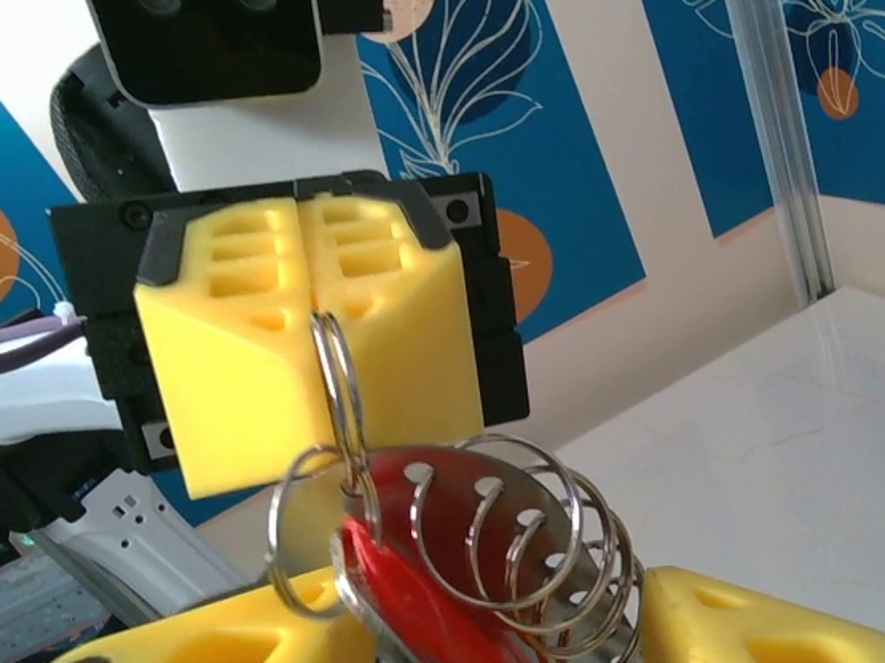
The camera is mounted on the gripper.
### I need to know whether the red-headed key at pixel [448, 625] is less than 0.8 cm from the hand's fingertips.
No.

